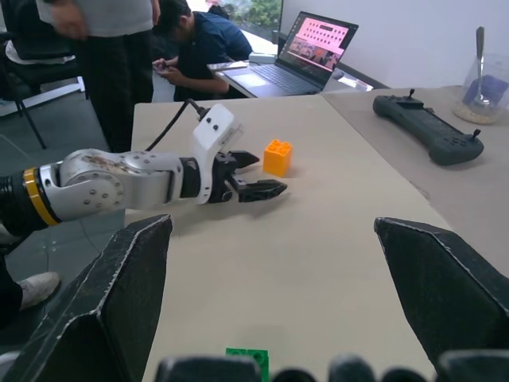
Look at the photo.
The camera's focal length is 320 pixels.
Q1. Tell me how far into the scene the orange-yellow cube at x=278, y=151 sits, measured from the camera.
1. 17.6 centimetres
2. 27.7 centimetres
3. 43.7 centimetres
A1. 3

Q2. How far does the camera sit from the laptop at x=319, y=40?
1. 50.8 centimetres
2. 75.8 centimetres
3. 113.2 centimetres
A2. 3

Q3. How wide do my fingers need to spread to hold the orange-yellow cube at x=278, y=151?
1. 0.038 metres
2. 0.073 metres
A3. 1

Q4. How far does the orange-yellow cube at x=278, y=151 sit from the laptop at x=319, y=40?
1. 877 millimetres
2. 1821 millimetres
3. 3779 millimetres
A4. 1

